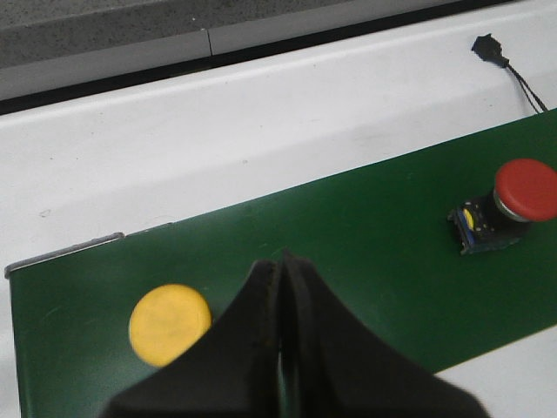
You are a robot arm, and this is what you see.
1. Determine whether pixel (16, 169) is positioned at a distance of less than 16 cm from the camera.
No
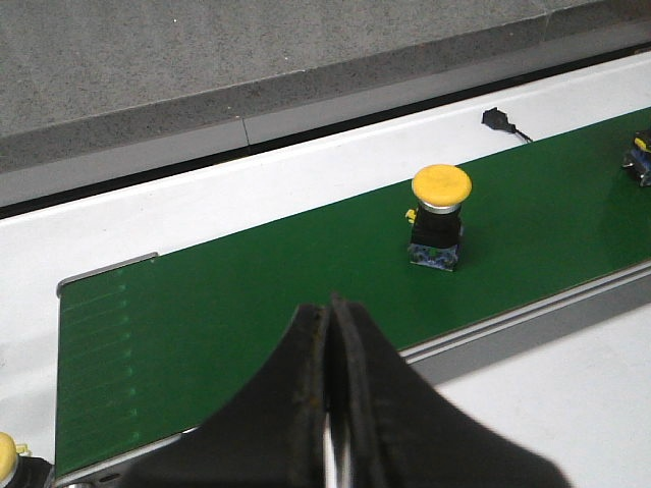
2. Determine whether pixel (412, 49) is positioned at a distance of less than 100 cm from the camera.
Yes
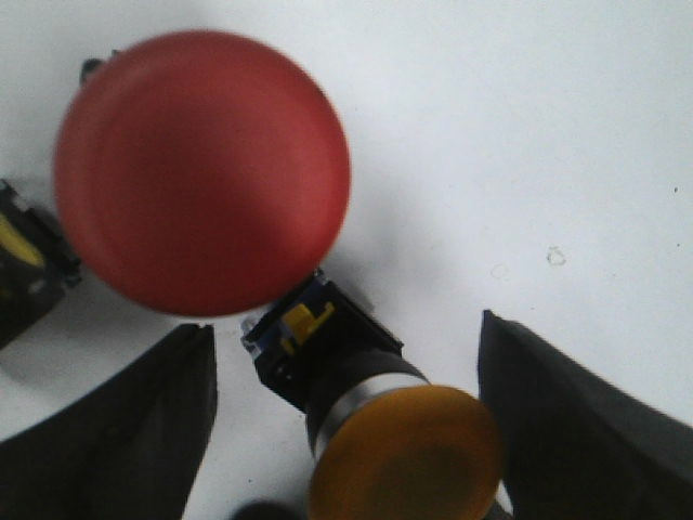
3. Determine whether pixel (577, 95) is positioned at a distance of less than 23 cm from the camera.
Yes
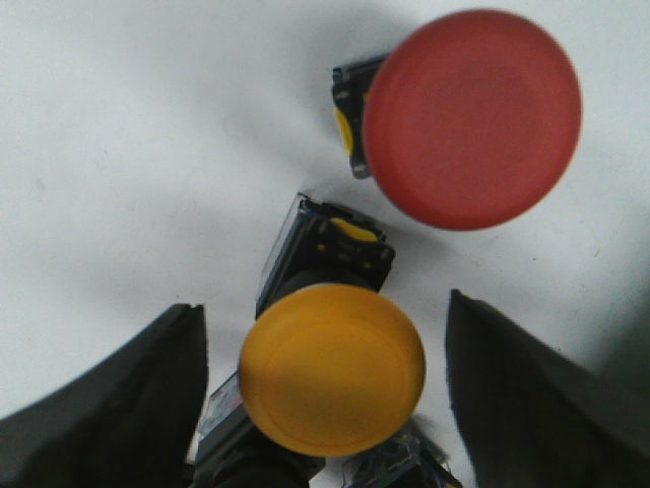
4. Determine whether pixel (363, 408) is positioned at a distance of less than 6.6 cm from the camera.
No
